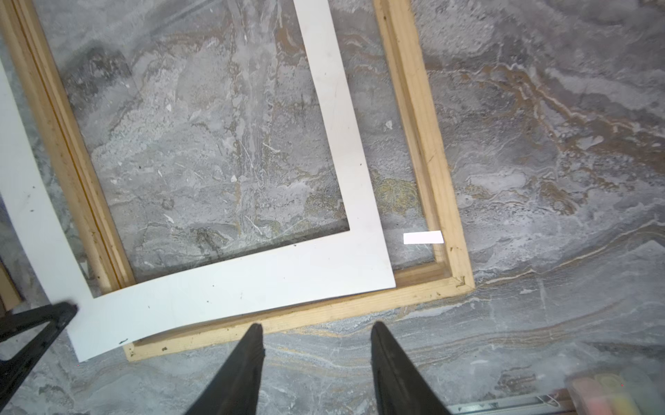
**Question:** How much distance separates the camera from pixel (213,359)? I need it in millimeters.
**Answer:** Around 246 mm.

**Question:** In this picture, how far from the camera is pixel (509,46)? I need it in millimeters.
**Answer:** Estimated at 167 mm.

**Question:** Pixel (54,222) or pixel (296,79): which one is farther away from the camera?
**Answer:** Pixel (54,222) is farther.

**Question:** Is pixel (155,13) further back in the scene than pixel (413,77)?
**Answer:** Yes.

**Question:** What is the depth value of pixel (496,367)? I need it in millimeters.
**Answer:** 200 mm, roughly.

